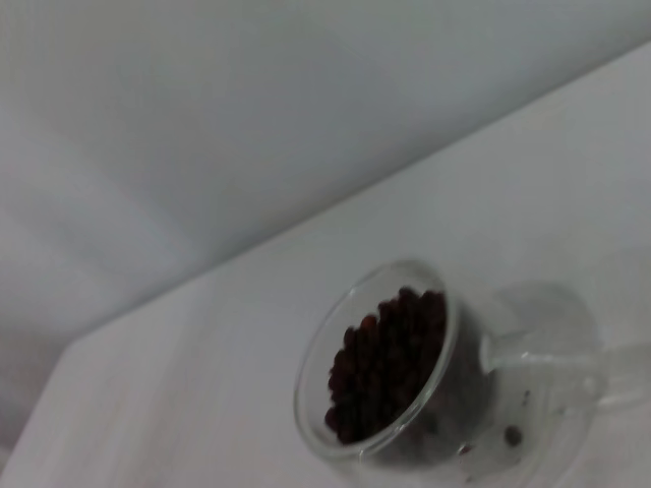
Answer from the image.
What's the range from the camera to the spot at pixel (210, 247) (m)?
0.610 meters
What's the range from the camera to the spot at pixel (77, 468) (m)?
0.597 meters
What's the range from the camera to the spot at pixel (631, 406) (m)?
0.237 meters
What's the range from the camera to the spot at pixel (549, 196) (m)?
0.328 meters
